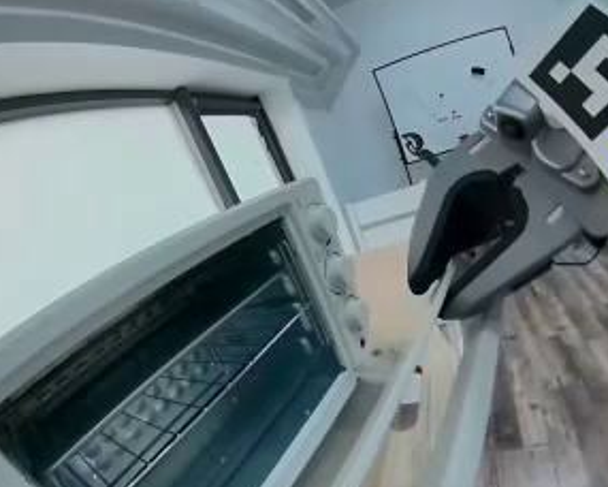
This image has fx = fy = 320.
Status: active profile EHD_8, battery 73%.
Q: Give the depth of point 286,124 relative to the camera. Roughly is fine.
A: 102 inches.
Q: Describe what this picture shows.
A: A grey gripper is next to an open white toaster oven with a wire rack inside, in a room with windows, a whiteboard and a wood-look floor.
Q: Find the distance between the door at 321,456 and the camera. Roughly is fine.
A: 12 inches.
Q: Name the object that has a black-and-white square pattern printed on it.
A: It is a fiducial marker tag.
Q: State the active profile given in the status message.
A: The active profile is EHD_8.
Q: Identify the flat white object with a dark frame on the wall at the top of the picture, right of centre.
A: It is a whiteboard.
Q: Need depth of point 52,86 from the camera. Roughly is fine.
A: 42 inches.
